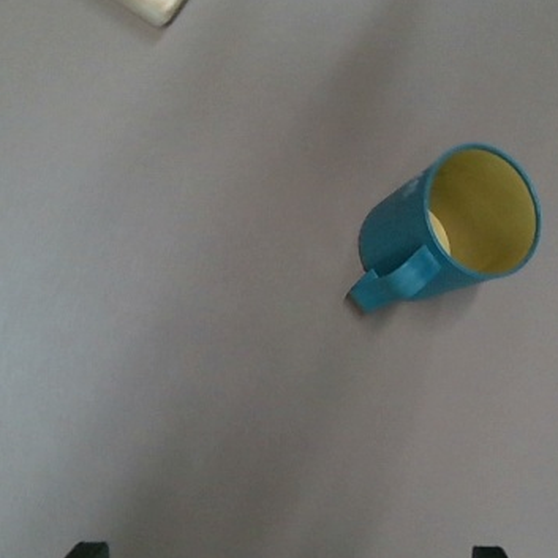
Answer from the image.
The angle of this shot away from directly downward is 22 deg.
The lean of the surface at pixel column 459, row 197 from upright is 4 deg.
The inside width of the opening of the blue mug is 7cm.
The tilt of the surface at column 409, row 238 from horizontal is 88 deg.
